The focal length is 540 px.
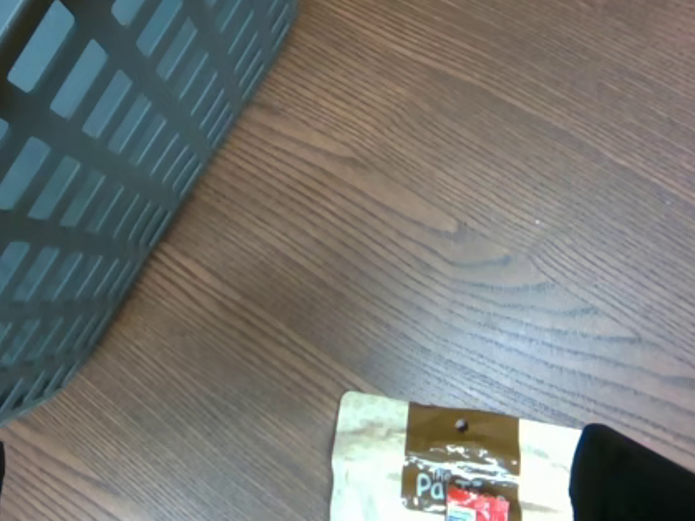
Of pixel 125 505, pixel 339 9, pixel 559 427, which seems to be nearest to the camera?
pixel 559 427

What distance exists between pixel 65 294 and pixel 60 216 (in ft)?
0.201

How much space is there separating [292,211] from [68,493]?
255mm

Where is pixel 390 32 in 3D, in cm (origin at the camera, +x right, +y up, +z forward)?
(3.0, 16.2, 38.9)

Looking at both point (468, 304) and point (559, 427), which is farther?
point (468, 304)

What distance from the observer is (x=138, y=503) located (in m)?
0.357

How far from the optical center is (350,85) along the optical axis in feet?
1.263

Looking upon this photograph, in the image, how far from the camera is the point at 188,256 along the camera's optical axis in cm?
37.2

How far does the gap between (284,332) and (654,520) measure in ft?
1.005

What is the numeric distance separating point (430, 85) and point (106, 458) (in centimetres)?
34.6

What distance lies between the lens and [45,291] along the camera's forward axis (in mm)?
222

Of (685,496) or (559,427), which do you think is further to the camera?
(559,427)

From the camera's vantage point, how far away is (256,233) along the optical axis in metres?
0.374

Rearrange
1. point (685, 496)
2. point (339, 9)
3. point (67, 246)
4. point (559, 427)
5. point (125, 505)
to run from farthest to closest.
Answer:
point (339, 9)
point (125, 505)
point (67, 246)
point (559, 427)
point (685, 496)

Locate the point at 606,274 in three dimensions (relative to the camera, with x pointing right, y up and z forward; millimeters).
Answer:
(166, -9, 371)

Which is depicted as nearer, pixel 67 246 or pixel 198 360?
pixel 67 246

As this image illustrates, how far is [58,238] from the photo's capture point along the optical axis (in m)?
0.207

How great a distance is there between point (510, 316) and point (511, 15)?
208mm

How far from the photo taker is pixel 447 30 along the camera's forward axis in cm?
38.9

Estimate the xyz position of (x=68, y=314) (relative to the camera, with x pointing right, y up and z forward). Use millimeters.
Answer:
(-144, -28, 262)

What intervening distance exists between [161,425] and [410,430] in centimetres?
16.9

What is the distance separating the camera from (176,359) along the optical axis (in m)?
0.366

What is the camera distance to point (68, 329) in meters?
0.273
